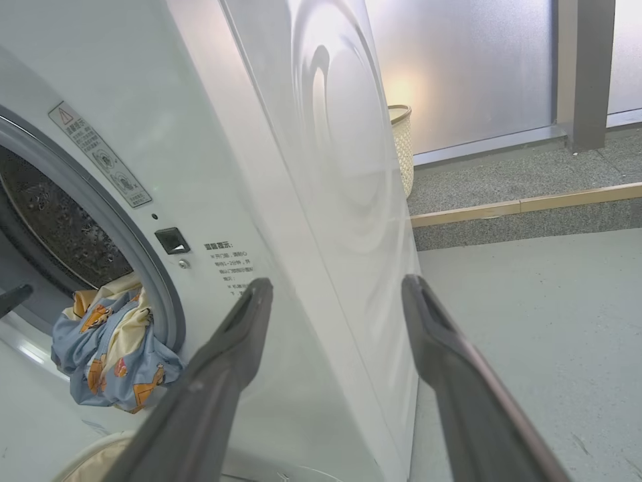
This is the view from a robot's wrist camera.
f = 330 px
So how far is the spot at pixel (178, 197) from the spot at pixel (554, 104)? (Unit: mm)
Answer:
1195 millimetres
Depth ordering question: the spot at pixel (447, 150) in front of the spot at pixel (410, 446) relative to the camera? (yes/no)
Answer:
no
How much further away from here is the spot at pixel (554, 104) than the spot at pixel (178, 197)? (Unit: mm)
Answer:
765 millimetres more distance.
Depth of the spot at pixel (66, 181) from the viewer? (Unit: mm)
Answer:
Around 260 millimetres.
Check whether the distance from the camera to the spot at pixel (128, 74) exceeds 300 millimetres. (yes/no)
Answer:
no
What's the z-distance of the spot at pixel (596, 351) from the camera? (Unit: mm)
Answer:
554 millimetres, roughly.
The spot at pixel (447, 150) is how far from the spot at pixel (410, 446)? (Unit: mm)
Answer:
Somewhere around 919 millimetres.
